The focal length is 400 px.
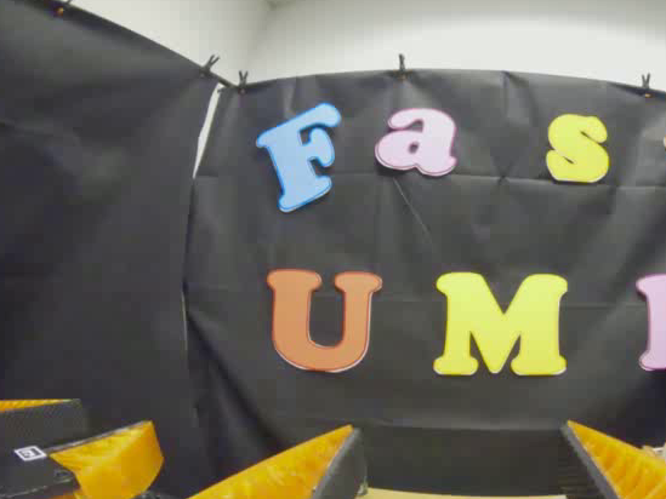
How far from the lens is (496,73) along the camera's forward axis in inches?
43.14

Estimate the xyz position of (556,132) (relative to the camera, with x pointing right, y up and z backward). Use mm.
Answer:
(644, 426, -997)

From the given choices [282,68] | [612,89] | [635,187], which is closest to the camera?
[635,187]

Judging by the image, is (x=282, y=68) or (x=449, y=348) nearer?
(x=449, y=348)

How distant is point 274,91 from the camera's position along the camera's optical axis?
1.172 meters

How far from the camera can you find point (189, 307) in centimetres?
103.6

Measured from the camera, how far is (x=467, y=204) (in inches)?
39.94

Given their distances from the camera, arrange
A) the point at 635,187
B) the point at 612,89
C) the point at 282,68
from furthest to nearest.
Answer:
the point at 282,68
the point at 612,89
the point at 635,187

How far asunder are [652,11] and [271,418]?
8.988 feet

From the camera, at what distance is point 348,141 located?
114.9 cm

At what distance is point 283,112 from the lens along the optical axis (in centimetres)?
116.0

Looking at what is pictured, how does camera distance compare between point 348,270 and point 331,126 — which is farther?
point 331,126

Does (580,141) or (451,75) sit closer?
(580,141)

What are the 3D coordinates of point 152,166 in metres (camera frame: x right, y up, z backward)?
(-0.559, 0.280, -1.056)

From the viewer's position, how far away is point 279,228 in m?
1.103

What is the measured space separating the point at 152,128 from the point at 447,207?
36.65 inches

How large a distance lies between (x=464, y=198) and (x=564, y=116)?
471 mm

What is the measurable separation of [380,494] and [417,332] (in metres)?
0.513

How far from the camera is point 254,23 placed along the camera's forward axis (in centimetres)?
186.0

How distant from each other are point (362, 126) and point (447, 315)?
2.259ft

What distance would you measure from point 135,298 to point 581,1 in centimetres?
243.5

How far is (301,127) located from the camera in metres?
1.147

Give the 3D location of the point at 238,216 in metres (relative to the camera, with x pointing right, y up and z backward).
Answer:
(-0.275, 0.109, -1.096)
